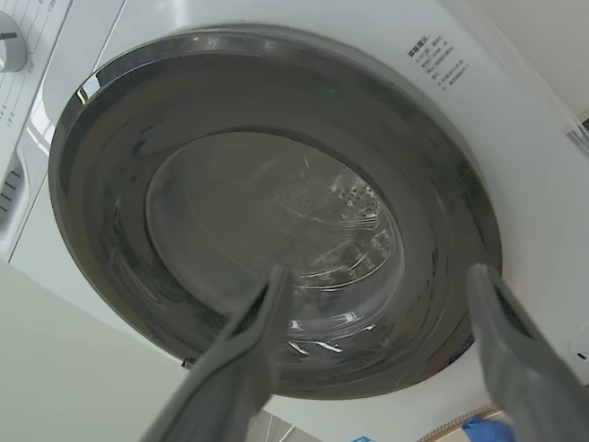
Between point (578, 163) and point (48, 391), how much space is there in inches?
53.32

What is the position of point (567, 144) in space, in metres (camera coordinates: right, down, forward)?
(0.246, -0.072, 0.376)

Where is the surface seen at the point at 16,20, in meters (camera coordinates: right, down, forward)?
(-0.256, -0.186, 0.469)

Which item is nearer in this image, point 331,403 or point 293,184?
point 293,184

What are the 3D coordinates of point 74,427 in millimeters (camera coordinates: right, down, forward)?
(-578, 545, 1232)

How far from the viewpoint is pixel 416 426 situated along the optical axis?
0.680 metres

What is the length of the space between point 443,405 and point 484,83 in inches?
19.11

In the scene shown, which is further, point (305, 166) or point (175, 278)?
point (175, 278)

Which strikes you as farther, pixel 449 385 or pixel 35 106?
pixel 449 385

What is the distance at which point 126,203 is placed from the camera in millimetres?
529

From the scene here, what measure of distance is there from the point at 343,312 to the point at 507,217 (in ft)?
0.850

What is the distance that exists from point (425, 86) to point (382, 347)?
1.030 feet

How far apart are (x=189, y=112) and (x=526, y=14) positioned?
0.750 metres

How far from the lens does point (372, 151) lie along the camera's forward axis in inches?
15.25

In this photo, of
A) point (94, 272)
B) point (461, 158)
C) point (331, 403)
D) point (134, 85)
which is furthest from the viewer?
point (331, 403)

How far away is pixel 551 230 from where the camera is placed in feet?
1.404

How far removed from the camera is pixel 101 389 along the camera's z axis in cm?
132.6

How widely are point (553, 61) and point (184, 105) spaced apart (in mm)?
803

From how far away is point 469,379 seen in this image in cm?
58.6

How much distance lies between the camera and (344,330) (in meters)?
0.584

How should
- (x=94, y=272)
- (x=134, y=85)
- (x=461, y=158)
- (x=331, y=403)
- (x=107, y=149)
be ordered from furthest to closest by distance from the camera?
(x=331, y=403) → (x=94, y=272) → (x=107, y=149) → (x=134, y=85) → (x=461, y=158)

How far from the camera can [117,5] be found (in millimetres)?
423

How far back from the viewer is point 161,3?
40.9cm
